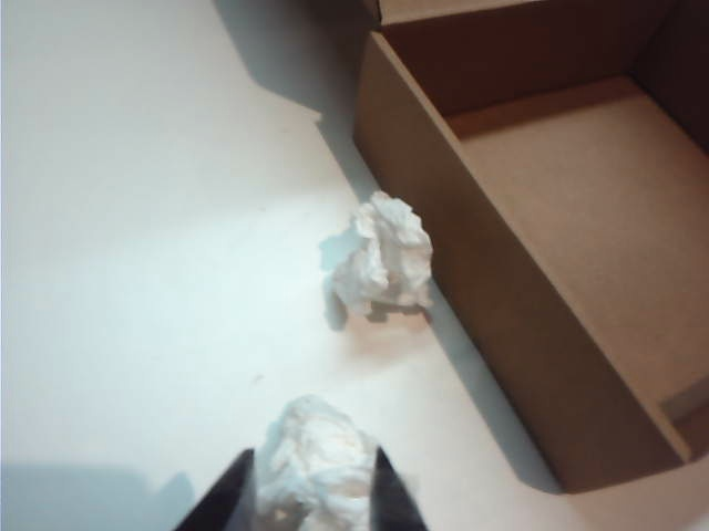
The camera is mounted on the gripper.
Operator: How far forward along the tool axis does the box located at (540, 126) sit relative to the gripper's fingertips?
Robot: 22.0 centimetres
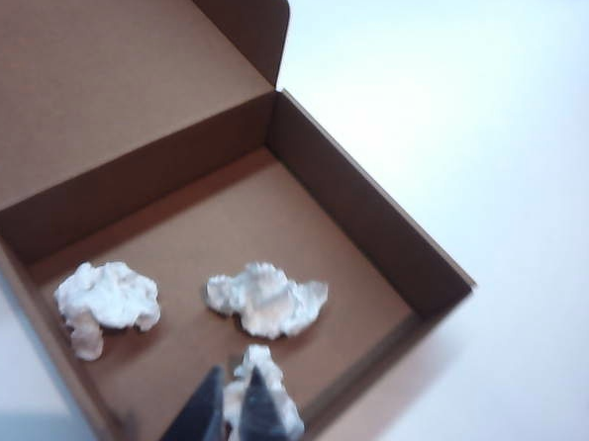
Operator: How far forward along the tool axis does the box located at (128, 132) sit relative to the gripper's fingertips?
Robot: 19.6 centimetres
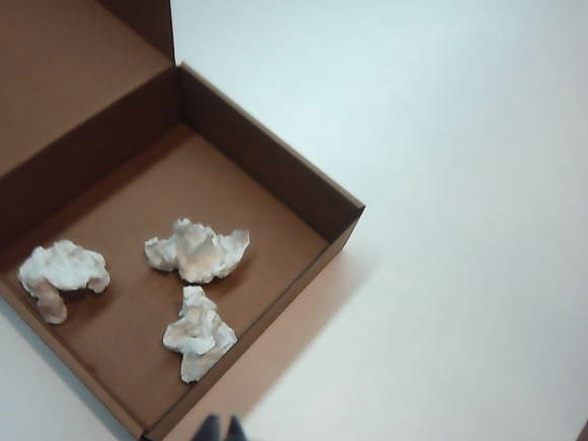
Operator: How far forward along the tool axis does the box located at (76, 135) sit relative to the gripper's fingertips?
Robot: 26.1 centimetres
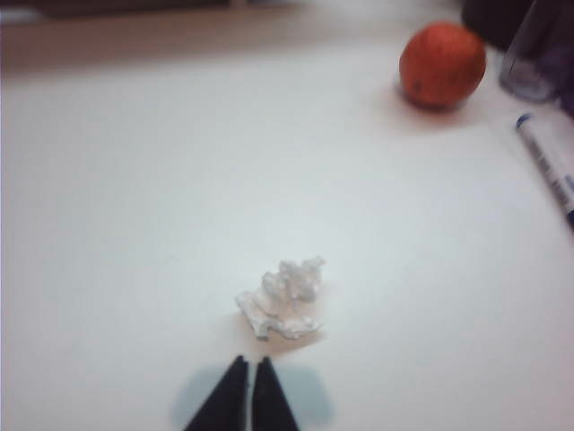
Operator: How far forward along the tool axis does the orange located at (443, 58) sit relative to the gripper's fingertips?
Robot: 32.0 centimetres
